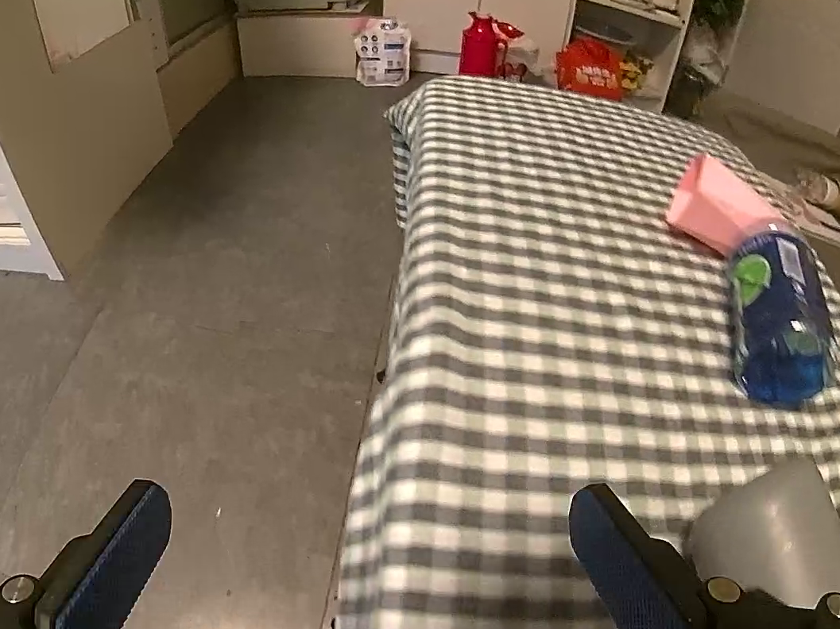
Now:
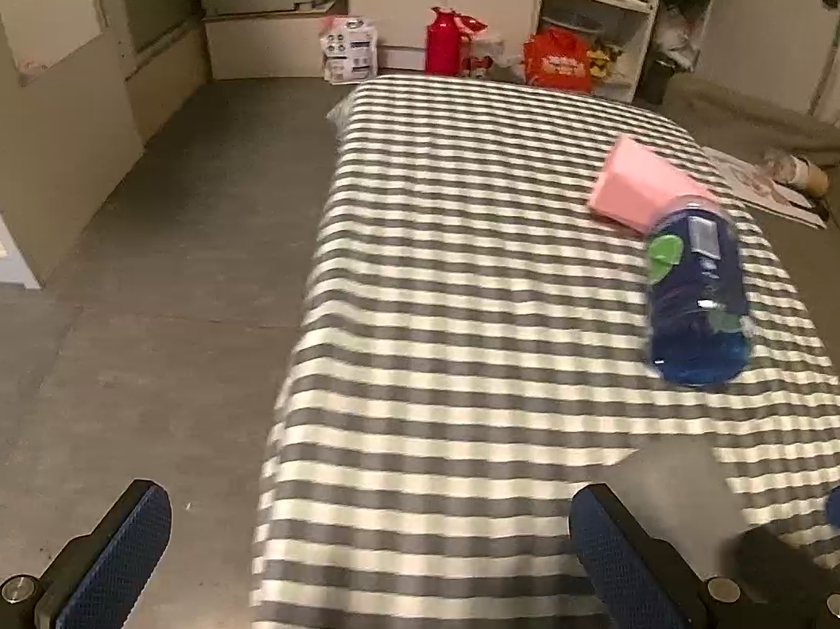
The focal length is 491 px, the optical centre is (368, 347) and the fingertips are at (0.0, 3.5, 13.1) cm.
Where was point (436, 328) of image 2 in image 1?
[544, 341]
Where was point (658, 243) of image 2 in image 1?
[745, 264]
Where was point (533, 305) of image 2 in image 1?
[631, 321]
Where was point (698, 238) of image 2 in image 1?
[785, 262]
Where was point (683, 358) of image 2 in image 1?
[765, 378]
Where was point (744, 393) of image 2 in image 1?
[815, 413]
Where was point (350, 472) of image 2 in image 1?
[473, 492]
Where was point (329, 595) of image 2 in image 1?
[458, 625]
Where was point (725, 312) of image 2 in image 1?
[807, 335]
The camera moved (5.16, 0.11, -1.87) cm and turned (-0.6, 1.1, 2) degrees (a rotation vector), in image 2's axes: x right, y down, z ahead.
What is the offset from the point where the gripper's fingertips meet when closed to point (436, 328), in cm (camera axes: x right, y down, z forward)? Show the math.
Same point in image 1: (544, 341)
Lens distortion: too large to triangulate
Depth by eye ≈ 27.1 cm
Right of the camera = (x - centre x) × depth / focal length = (436 - 368) × 27.1 / 491 = 3.8 cm
Down from the camera = (y - centre y) × depth / focal length = (328 - 347) × 27.1 / 491 = -1.0 cm
Offset = (right, down, depth) - fingertips = (3.8, -1.0, 27.1) - (0.0, 3.5, 13.1) = (3.8, -4.5, 14.0) cm
Between the fingers? no
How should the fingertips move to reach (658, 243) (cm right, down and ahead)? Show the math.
Same point in image 1: (745, 264)
Lens distortion: too large to triangulate
Depth by eye ≈ 25.7 cm
Right of the camera ≈ 17.7 cm
Down from the camera ≈ -6.4 cm
Offset = (right, down, depth) - fingertips = (17.7, -6.4, 25.7) - (0.0, 3.5, 13.1) = (17.7, -9.9, 12.6) cm
Between the fingers? no
